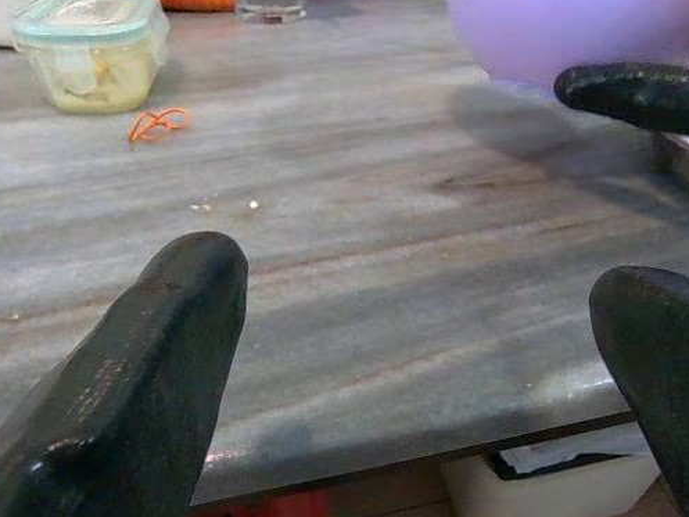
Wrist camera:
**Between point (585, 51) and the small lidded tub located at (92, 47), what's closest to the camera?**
Point (585, 51) is in front.

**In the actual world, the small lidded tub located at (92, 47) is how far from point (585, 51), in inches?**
Close to 9.5 in.

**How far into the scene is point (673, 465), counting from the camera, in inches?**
Estimated at 3.0 in.

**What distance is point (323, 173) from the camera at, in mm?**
The depth is 263 mm.

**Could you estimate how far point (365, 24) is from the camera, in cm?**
Roughly 48.4 cm from the viewpoint.

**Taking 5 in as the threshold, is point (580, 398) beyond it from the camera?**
yes

